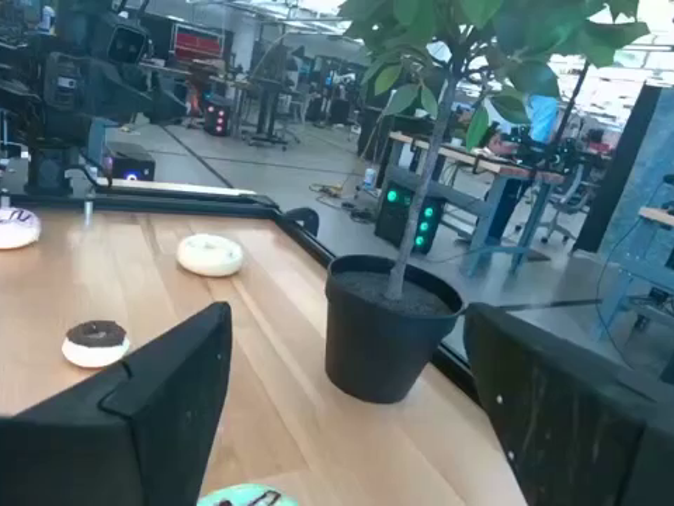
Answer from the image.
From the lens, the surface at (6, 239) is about 484 mm away.
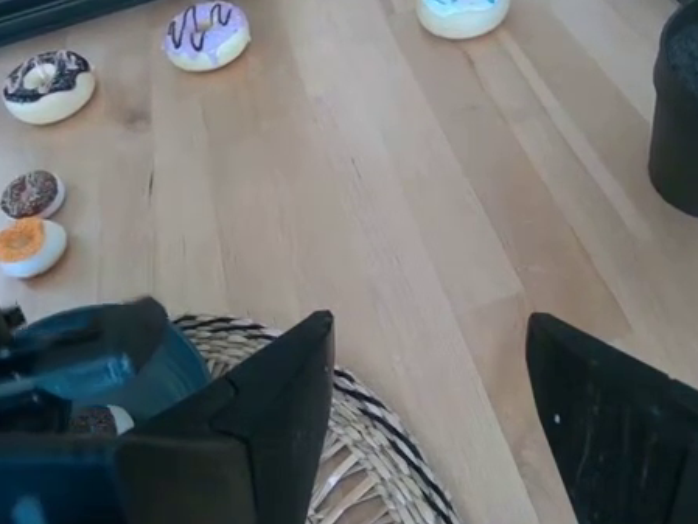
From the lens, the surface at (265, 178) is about 409 mm away.
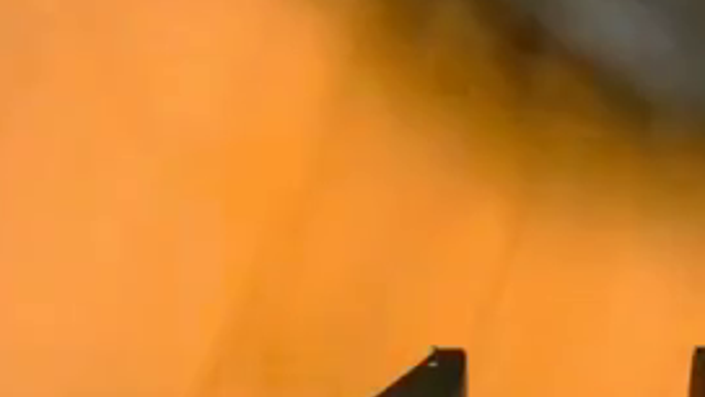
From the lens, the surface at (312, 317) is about 169 mm away.
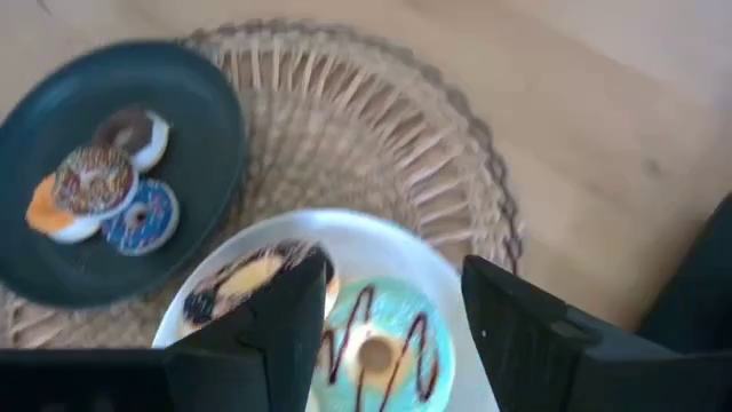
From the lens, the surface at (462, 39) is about 281 mm away.
